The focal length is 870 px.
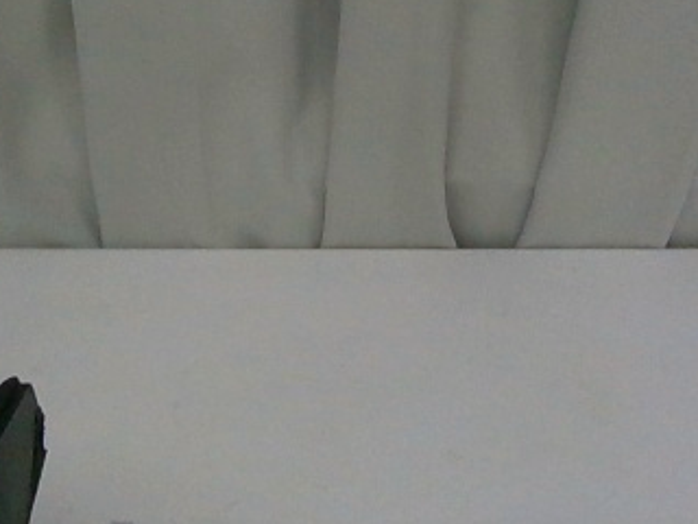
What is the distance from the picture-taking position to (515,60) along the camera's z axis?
0.49 metres

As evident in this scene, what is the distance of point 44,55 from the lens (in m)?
0.48

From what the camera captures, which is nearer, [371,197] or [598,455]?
[598,455]

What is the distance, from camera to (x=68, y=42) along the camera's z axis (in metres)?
0.48

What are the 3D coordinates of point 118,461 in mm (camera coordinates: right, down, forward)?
(-115, 99, 435)

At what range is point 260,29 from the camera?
0.47m

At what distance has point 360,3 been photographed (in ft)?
1.48

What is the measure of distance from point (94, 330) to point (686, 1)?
1.225 ft

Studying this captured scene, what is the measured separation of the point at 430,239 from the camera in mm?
579

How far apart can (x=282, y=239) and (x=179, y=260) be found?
69 millimetres

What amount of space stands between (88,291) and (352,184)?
179 mm

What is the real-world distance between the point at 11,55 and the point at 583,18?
0.32 meters

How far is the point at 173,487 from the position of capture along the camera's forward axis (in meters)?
0.42

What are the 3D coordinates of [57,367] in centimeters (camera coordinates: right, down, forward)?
(-16.5, 6.0, 48.8)

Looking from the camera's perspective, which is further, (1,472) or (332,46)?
(332,46)

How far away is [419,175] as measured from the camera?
21.12 inches

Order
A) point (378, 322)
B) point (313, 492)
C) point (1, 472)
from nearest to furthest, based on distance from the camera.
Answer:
point (1, 472) → point (313, 492) → point (378, 322)

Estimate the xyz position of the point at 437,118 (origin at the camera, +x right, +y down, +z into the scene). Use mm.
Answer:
(51, -83, 505)

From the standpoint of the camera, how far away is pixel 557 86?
1.651 feet

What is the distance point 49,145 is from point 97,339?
12.5 cm

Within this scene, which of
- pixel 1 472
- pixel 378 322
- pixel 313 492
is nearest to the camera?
pixel 1 472

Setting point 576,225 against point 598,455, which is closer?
point 598,455

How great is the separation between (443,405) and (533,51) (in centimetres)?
20.2
